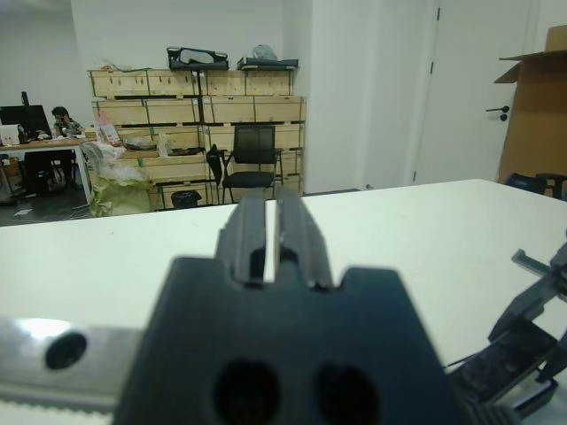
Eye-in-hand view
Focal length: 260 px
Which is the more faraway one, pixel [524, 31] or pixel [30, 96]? pixel [30, 96]
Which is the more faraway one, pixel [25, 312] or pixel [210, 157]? pixel [210, 157]
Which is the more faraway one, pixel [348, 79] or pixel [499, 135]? pixel [348, 79]
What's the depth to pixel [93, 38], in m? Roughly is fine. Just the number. 2.6
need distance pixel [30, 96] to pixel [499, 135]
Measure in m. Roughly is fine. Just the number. 4.8
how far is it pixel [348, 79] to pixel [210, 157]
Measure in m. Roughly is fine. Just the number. 1.6
